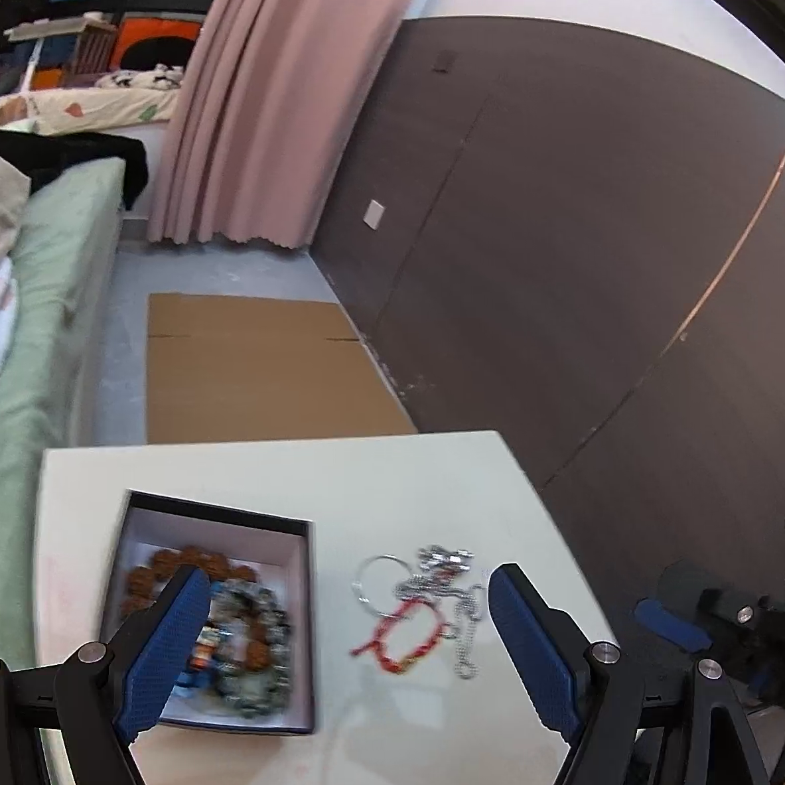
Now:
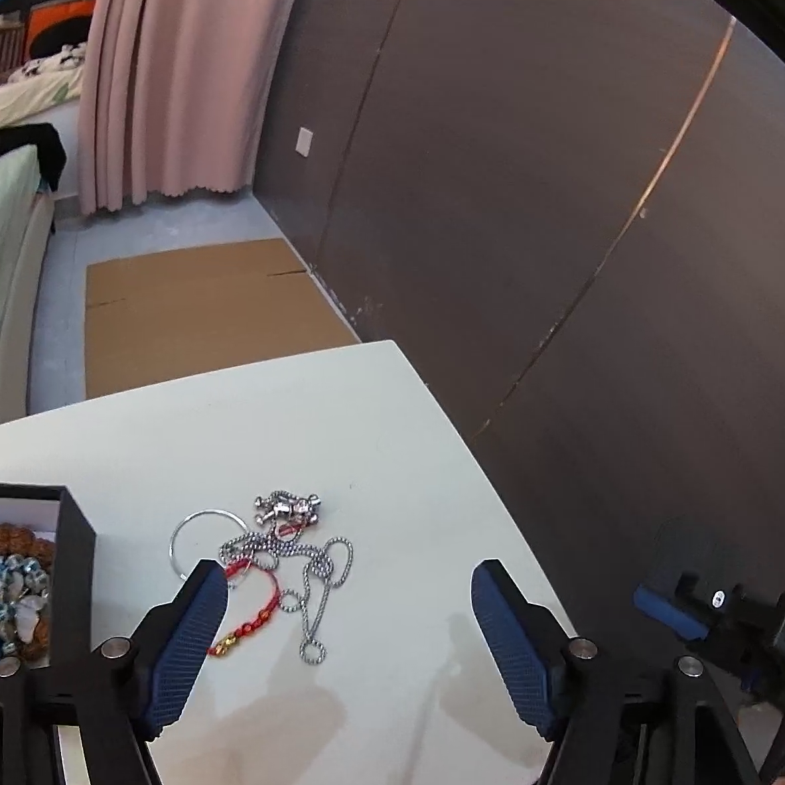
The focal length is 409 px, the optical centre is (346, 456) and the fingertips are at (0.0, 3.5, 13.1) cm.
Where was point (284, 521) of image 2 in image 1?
[441, 568]
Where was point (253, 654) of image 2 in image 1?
[426, 670]
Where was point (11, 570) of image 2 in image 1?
[231, 593]
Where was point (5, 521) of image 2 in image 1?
[193, 543]
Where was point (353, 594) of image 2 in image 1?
[490, 627]
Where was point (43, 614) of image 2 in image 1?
[262, 636]
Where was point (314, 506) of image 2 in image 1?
[464, 558]
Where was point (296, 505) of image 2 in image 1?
[450, 556]
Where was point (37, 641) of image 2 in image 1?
[253, 661]
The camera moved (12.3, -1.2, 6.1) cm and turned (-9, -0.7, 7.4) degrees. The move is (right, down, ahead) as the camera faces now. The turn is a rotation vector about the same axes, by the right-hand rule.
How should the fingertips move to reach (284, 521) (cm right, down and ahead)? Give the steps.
Same point in image 1: (441, 568)
Lens distortion: small
With the camera's turn undone = (441, 568) rotated by (9, 0.7, -7.4) degrees = (453, 489)
Shift in x = 453 - 284 = 169 px
Pixels from centre = 453 - 346 = 107 px
Depth = (focal length * move right - pixels from centre * move ahead) / shift = (409 * 12.3 - 107 * 6.1) / 169 = (5030.7 - 652.7) / 169 = 4378 / 169 = 25.9 cm
Right of the camera = (x - centre x) * depth / focal length = (284 - 346) * 25.9 / 409 = -3.9 cm
Down from the camera = (y - centre y) * depth / focal length = (521 - 456) * 25.9 / 409 = 4.1 cm
Offset = (right, down, depth) - fingertips = (-3.9, 4.1, 25.9) - (0.0, 3.5, 13.1) = (-3.9, 0.6, 12.8) cm
Between the fingers? no
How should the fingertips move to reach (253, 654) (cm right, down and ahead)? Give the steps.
Same point in image 1: (426, 670)
Lens distortion: too large to triangulate
Estimated depth ≈ 20.2 cm
Right of the camera ≈ -5.1 cm
Down from the camera ≈ 10.9 cm
Offset = (right, down, depth) - fingertips = (-5.1, 10.9, 20.2) - (0.0, 3.5, 13.1) = (-5.1, 7.4, 7.1) cm
Between the fingers? no
